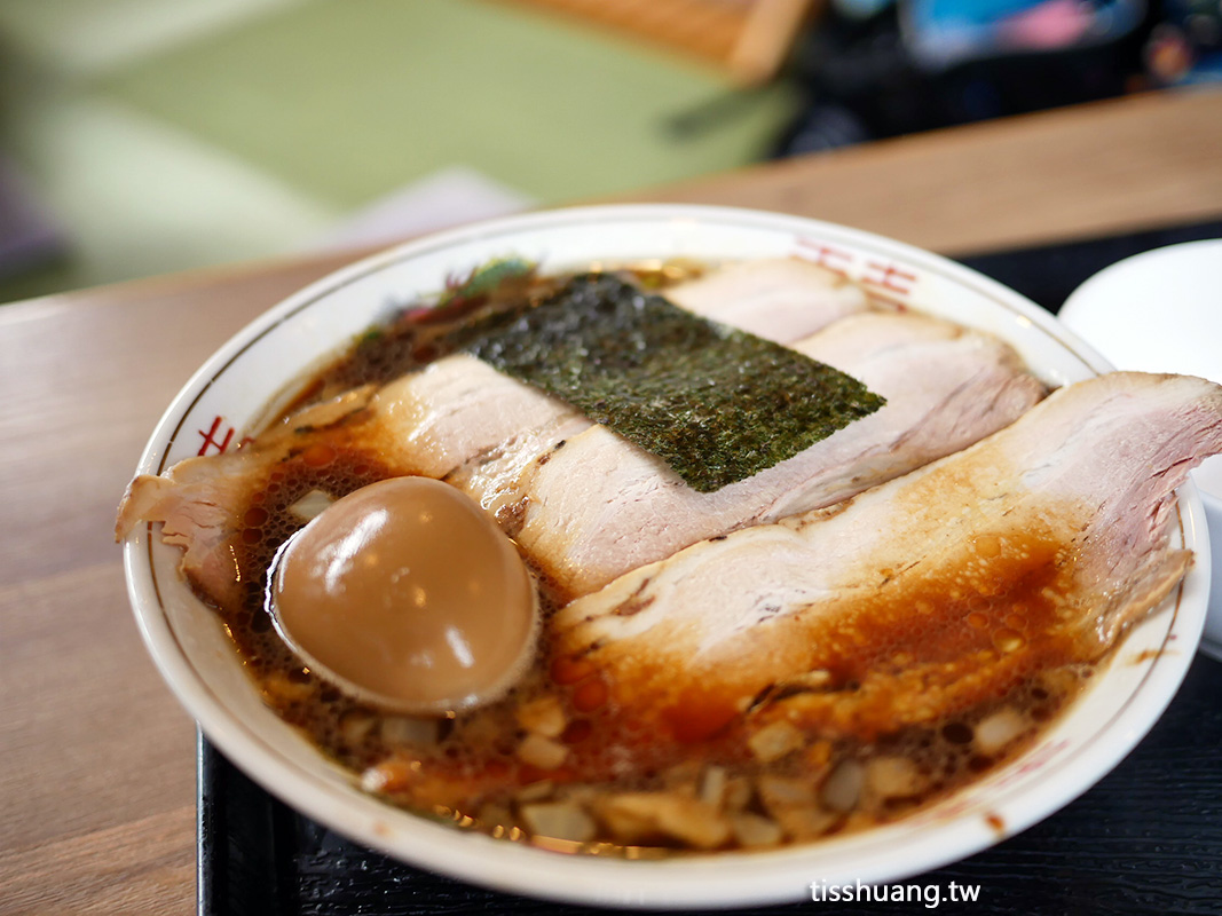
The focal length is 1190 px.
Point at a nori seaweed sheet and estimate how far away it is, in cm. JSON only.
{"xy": [672, 380], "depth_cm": 24.0}
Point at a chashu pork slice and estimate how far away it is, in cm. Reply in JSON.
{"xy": [444, 419], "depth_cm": 23.4}
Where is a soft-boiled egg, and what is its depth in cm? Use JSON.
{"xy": [407, 598], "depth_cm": 18.8}
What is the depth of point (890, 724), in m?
0.189
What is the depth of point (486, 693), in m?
0.191
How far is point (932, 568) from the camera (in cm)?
20.7
